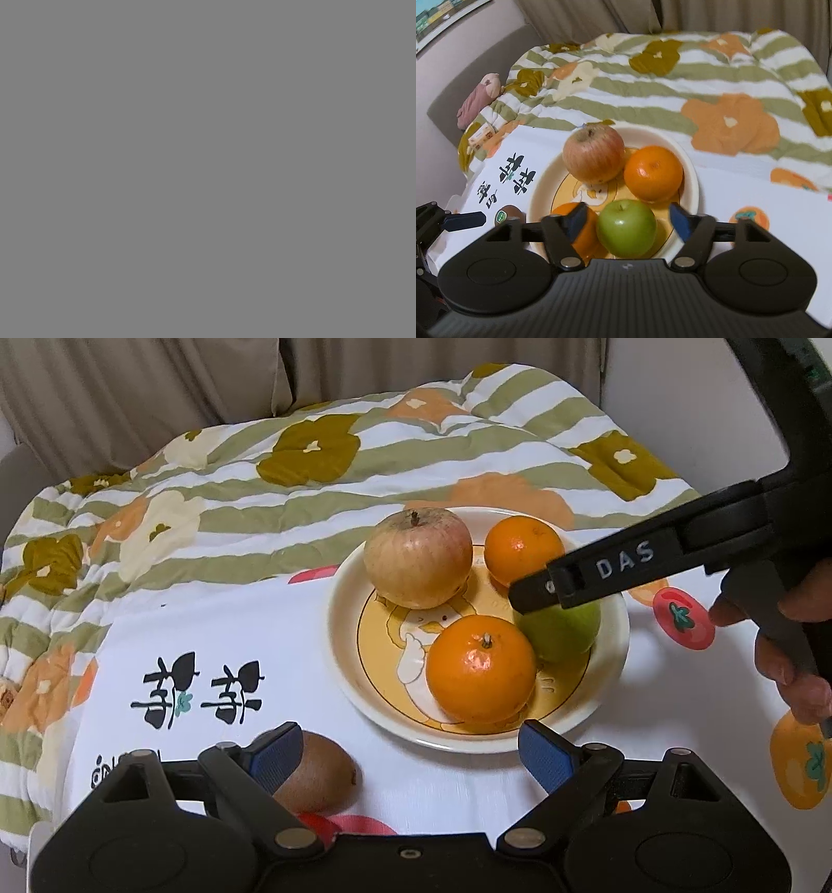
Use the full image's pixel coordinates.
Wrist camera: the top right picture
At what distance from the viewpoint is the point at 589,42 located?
1.231m

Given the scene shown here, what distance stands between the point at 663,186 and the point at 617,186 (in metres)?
0.072

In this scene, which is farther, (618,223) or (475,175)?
(475,175)

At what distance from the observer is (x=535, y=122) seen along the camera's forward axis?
2.639 feet

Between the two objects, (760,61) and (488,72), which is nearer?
(760,61)

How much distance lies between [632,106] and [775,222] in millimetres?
554

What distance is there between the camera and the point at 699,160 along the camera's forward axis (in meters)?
0.238

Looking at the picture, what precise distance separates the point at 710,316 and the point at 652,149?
6.52 inches

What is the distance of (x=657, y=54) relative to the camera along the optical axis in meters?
0.736

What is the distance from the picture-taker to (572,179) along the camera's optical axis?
0.851 ft

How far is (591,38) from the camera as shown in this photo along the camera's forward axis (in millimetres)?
1251

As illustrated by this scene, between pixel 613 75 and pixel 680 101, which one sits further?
pixel 613 75

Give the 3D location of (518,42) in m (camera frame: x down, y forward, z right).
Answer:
(-0.928, 1.151, -0.857)

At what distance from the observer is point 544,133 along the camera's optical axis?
38.1 cm

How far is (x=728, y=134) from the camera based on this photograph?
1.423 feet

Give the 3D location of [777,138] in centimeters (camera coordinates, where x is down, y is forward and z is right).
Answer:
(-5.2, 37.2, 37.5)

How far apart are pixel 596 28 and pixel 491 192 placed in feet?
4.236
